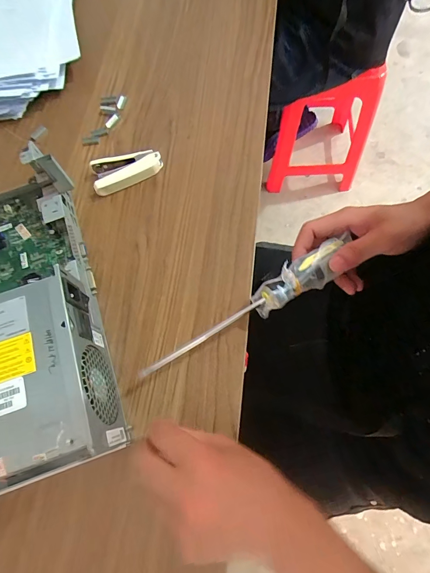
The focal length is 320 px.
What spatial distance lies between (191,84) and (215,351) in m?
0.405

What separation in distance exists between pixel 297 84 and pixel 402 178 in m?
0.663

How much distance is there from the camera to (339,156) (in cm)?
123.3

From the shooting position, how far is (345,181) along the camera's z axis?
47.14 inches

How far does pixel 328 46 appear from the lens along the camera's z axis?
2.418 ft

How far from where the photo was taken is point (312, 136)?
1.271m

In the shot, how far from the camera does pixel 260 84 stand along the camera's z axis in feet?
1.594

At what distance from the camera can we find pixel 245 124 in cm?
45.5

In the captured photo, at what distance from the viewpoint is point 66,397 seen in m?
0.256

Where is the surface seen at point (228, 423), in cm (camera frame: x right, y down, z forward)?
(1.3, 13.4, 31.6)

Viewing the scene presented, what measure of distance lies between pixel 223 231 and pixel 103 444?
254 mm

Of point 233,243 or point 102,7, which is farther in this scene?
point 102,7

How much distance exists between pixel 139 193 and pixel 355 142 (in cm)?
87.3

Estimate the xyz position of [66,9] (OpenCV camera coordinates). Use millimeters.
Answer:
(-250, -467, 548)

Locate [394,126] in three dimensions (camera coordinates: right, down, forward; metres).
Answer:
(0.732, -0.651, 1.324)

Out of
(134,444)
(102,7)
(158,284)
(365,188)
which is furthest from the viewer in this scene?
(365,188)

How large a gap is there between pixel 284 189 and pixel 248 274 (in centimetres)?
94.4

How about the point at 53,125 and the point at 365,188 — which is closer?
the point at 53,125

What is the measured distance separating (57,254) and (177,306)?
0.521ft

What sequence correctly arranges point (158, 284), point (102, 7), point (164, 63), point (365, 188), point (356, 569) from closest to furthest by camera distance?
point (356, 569) → point (158, 284) → point (164, 63) → point (102, 7) → point (365, 188)

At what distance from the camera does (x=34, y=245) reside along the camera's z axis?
38.9cm

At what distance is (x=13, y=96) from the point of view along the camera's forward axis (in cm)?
43.6

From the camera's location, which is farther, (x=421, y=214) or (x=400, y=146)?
(x=400, y=146)
